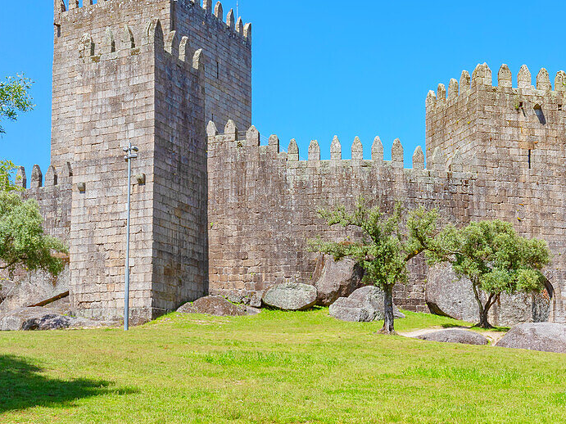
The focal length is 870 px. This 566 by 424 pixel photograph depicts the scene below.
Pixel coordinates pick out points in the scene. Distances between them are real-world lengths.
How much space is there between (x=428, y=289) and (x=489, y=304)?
420 centimetres

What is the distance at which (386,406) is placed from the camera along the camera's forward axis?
14.5 metres

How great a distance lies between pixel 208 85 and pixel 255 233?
42.4ft

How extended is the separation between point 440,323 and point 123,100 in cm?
1343

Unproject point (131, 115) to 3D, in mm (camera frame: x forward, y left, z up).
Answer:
(30059, 5276, 3350)

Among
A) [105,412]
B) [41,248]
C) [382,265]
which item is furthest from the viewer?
[41,248]

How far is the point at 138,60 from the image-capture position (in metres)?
30.2

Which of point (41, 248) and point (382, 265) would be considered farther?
point (41, 248)

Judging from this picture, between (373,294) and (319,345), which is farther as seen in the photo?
(373,294)

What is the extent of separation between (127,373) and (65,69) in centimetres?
2946

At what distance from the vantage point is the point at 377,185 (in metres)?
33.5

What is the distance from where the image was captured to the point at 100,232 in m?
29.8

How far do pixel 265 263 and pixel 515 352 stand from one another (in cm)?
1296

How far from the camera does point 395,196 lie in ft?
110

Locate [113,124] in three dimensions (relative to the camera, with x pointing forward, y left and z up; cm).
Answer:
(3038, 597, 310)

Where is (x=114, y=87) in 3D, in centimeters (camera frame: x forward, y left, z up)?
(3064, 600, 441)

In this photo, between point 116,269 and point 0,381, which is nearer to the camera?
point 0,381

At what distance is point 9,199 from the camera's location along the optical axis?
3319 centimetres

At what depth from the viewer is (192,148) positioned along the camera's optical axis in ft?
106

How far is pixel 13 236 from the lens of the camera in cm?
2941

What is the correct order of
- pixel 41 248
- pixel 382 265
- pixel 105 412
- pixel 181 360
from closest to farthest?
pixel 105 412
pixel 181 360
pixel 382 265
pixel 41 248

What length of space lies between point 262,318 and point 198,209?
4997mm

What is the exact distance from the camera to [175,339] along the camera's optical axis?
23382mm
